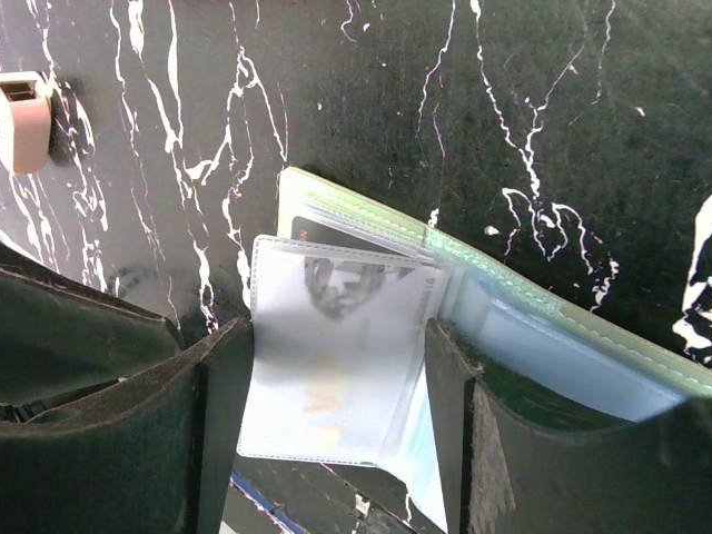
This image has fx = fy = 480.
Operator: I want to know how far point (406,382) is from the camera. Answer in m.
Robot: 0.152 m
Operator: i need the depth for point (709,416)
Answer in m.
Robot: 0.033 m
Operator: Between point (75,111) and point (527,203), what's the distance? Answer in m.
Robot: 0.263 m
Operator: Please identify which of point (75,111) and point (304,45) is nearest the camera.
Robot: Point (304,45)
